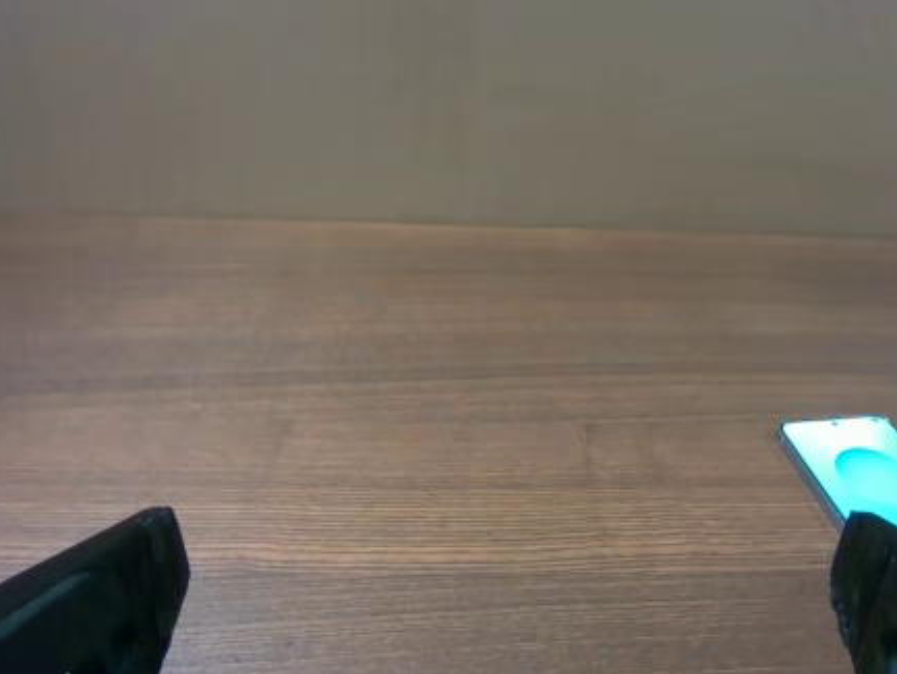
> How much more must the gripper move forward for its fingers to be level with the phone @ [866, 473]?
The forward offset of the phone @ [866, 473] from the gripper's fingertips along the gripper's pointing direction is 207 millimeters.
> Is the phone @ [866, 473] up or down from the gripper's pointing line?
In gripper coordinates, the vertical direction toward the phone @ [866, 473] is down.
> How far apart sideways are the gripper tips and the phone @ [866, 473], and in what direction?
The lateral offset of the phone @ [866, 473] from the gripper fingertips is 182 millimeters right.
